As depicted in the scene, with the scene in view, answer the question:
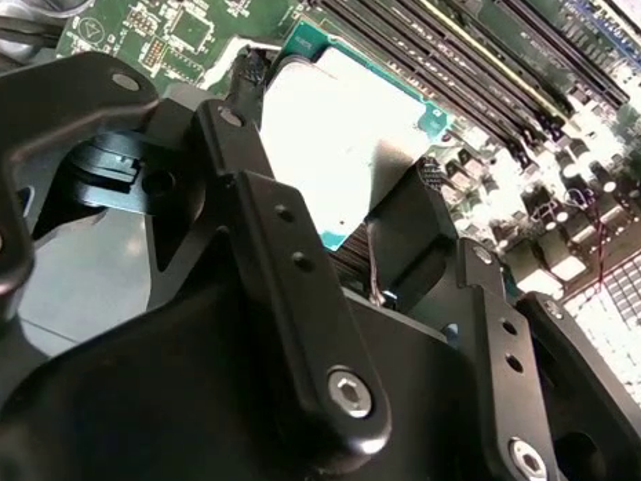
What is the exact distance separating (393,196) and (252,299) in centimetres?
9.6

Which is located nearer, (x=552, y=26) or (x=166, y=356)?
(x=166, y=356)

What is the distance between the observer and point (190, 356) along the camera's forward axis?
7.2cm

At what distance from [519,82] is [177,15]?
168 millimetres

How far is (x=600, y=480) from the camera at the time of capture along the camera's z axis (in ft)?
0.347

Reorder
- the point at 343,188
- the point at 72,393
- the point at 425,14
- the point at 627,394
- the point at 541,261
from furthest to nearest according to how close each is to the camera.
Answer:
the point at 541,261 → the point at 425,14 → the point at 343,188 → the point at 627,394 → the point at 72,393

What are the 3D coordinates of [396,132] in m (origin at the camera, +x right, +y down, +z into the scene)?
(0.022, -0.031, 0.161)

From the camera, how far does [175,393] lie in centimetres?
6.7

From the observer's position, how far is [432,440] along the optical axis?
3.23 inches

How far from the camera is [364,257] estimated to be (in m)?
0.341

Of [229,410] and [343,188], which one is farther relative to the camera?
[343,188]

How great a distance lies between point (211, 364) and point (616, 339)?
0.277 m

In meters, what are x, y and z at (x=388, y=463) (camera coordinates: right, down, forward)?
(0.009, 0.030, 0.074)

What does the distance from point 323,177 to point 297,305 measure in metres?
0.089

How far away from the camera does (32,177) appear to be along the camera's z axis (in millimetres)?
84

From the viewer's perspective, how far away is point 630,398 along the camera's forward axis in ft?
0.384

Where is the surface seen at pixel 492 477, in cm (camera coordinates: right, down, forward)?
(2.4, 3.3, 7.5)

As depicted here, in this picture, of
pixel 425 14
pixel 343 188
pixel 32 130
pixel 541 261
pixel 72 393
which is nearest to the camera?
pixel 72 393

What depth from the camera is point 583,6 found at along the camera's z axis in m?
0.245

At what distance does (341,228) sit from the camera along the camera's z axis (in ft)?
0.574

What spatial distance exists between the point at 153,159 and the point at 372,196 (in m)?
0.077

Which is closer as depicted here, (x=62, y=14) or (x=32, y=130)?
(x=32, y=130)

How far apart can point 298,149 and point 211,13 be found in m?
0.135
